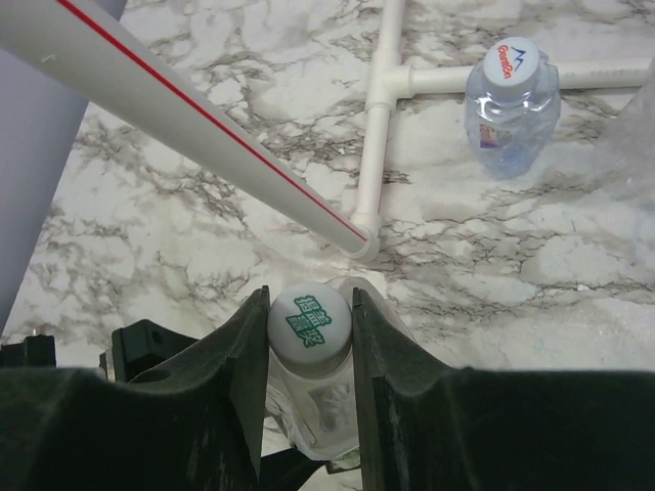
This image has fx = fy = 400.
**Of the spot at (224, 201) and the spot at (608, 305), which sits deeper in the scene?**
the spot at (224, 201)

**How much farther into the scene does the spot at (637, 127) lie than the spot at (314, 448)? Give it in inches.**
roughly 6.1 inches

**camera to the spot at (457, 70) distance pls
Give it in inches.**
roughly 16.0 inches

